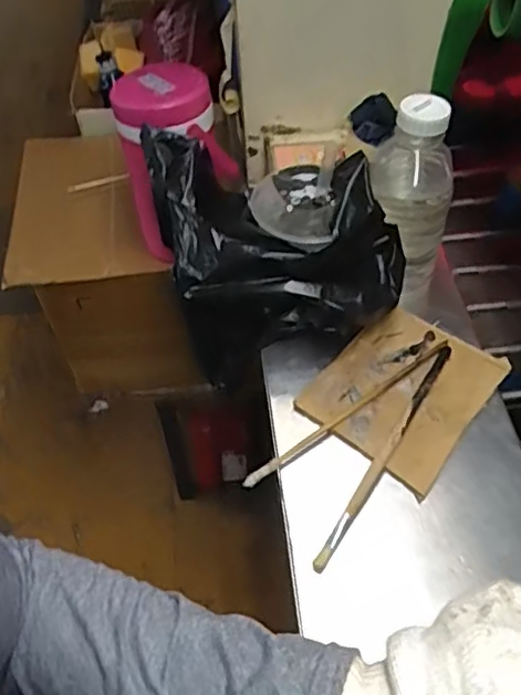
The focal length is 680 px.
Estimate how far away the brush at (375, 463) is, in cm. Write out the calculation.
Edge pixels: (448, 346), (315, 573)
Physical span across the view ≈ 24.9 cm
Span in the image = √((448 − 315)² + (573 − 346)²) = 263 px
Distance from the camera = focal length × physical span / span in the image = 680 × 24.9 / 263 = 64.4 cm
